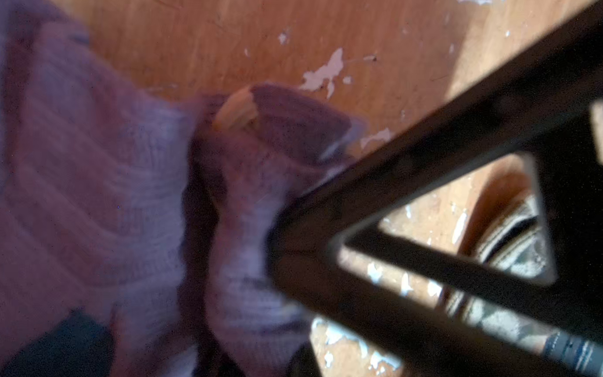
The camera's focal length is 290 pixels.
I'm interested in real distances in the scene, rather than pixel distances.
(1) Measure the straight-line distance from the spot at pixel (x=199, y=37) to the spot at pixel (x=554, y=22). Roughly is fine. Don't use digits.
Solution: seven inches
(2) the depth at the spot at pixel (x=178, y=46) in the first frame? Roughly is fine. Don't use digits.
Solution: three inches
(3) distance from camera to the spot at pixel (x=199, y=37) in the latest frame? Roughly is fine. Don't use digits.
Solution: three inches
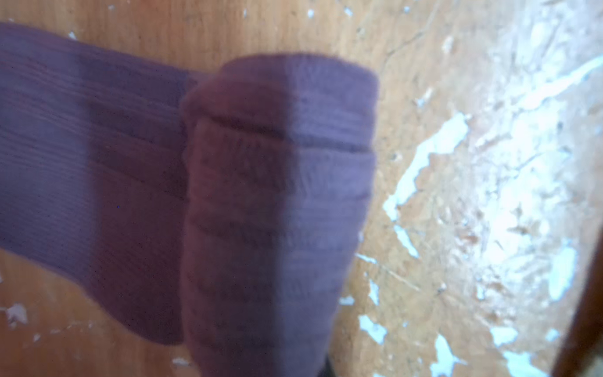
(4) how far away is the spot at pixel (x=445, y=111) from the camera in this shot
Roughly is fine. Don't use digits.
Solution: three inches
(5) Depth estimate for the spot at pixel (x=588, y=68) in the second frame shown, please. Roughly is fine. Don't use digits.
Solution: three inches
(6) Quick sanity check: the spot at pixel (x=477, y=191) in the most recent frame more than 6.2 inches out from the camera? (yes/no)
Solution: no
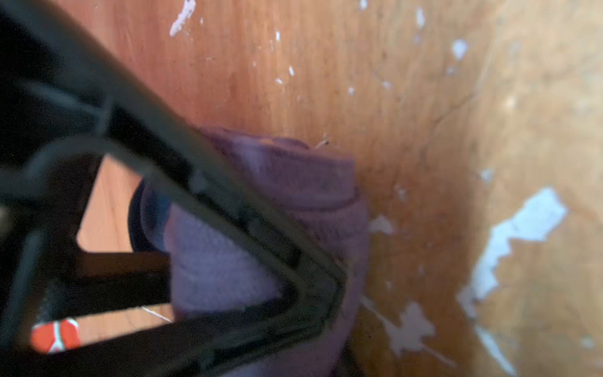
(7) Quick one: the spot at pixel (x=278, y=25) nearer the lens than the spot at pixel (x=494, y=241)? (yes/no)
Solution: no
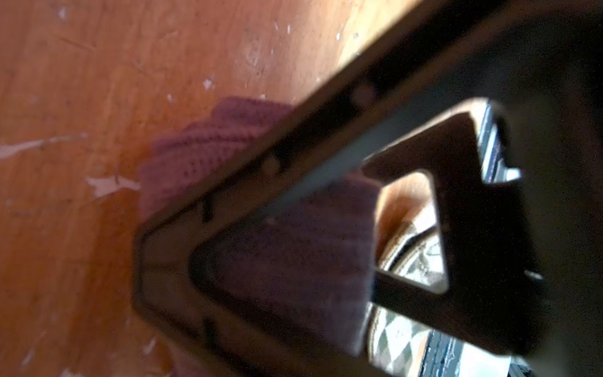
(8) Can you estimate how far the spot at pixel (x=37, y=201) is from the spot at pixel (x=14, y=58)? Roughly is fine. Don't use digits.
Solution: one inch
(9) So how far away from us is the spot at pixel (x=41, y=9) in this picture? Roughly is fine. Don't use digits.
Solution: two inches
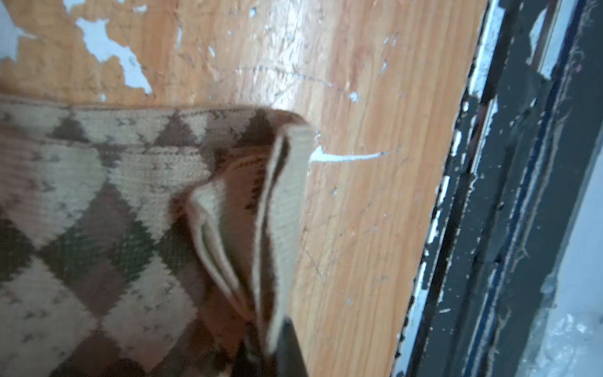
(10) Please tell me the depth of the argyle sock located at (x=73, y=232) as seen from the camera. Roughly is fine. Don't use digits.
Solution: three inches
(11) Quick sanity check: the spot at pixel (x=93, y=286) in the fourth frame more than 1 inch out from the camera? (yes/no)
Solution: yes
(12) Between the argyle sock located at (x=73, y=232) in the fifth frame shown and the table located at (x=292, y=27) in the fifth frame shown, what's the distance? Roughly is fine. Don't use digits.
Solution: three inches
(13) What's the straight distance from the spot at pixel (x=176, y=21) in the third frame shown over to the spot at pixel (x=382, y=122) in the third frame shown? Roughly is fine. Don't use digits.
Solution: four inches
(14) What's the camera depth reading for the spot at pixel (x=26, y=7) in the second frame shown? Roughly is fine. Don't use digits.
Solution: four inches
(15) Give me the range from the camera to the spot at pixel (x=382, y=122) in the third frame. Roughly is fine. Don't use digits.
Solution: three inches
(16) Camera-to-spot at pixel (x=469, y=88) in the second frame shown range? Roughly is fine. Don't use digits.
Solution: three inches
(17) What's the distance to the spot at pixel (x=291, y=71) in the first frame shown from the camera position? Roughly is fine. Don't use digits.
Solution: four inches
